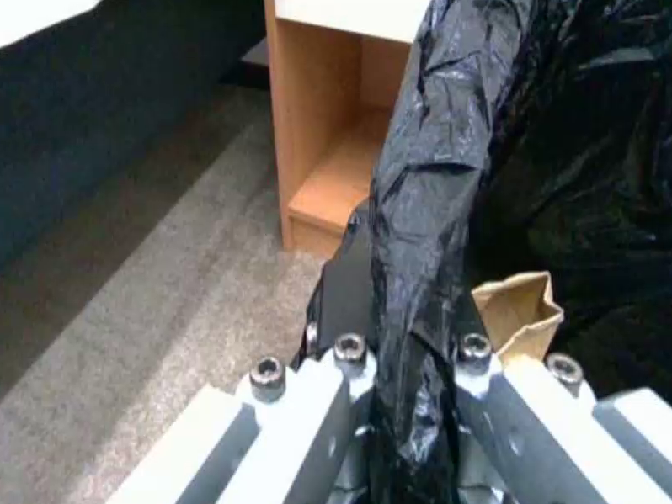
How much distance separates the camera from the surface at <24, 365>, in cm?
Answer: 54.0 cm
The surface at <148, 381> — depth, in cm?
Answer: 52.6 cm
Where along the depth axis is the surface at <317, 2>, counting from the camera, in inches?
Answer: 19.2 in
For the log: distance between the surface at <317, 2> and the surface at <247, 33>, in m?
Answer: 0.220 m
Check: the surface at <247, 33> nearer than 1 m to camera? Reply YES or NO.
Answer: YES
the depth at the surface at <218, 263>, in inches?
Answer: 25.7 in
